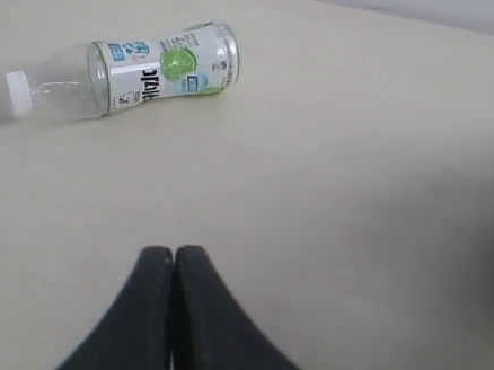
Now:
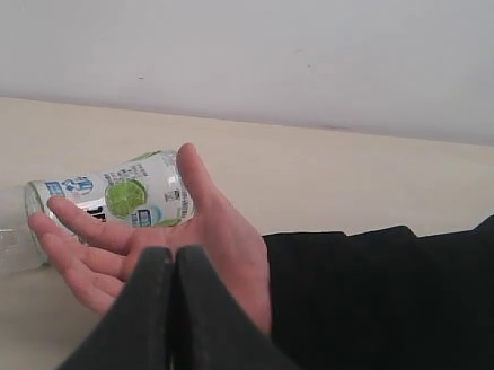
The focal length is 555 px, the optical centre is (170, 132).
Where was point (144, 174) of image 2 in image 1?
[196, 43]
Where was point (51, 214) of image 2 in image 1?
[112, 73]
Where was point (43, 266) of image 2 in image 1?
[102, 117]
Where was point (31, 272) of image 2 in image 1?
[92, 120]
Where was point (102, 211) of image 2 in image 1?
[156, 74]
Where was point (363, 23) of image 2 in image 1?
out of view
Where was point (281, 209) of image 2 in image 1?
[318, 86]
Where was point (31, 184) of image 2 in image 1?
[95, 44]
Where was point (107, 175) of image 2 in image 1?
[163, 42]
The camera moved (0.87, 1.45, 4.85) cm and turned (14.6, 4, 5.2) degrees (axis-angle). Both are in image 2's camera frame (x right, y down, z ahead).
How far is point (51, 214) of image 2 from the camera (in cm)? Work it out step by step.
Match in image 1: (112, 73)
Lens distortion: small
With the camera's turn undone = (112, 73) rotated by (-14.6, -4, -5.2) degrees = (73, 223)
Parallax in x = 73 − 51 = 22 px
Pixels from centre = 73 − 170 = -97 px
Depth = (focal length × move right − pixels from centre × move ahead) ÷ parallax = (555 × 0.87 − (-97) × 4.85) ÷ 22 = (482.85 − (-470.45)) ÷ 22 = 953.3 ÷ 22 = 43.3 cm
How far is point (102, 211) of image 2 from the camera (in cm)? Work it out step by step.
Match in image 1: (156, 74)
Lens distortion: small
With the camera's turn undone = (156, 74) rotated by (-14.6, -4, -5.2) degrees = (118, 220)
Parallax in x = 118 − 102 = 16 px
Pixels from centre = 118 − 170 = -52 px
Depth = (focal length × move right − pixels from centre × move ahead) ÷ parallax = (555 × 0.87 − (-52) × 4.85) ÷ 16 = (482.85 − (-252.2)) ÷ 16 = 735.05 ÷ 16 = 45.9 cm
